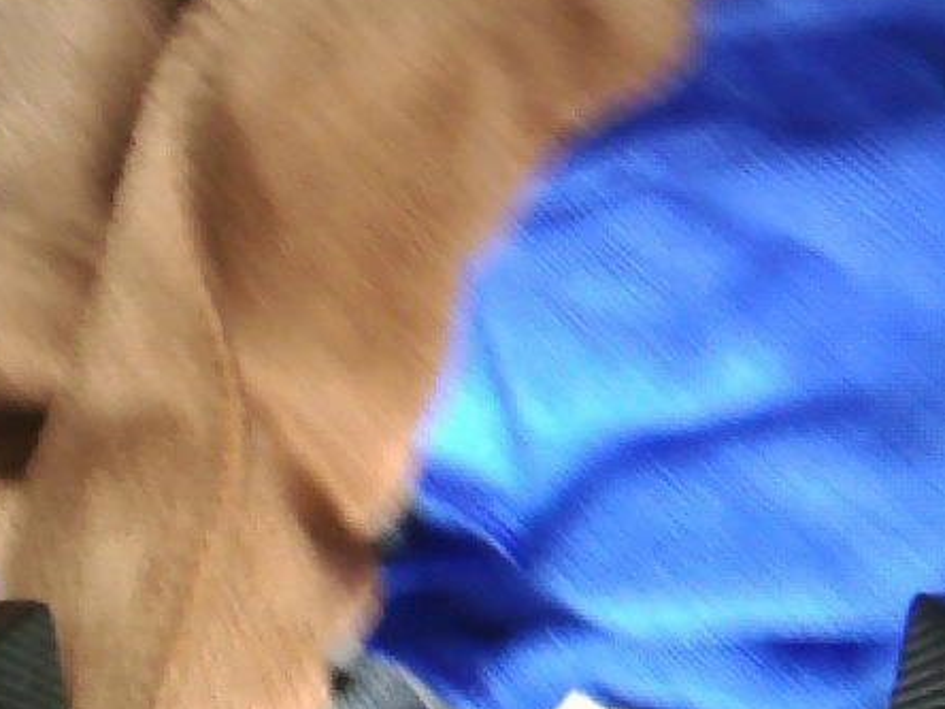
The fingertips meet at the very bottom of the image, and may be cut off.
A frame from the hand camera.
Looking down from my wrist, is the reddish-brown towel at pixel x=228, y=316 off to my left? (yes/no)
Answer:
yes
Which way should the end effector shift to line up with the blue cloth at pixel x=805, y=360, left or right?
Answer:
right
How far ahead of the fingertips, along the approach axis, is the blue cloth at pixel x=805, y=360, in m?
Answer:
roughly 0.063 metres
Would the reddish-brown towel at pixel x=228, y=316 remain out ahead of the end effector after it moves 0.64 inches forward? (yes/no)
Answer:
yes
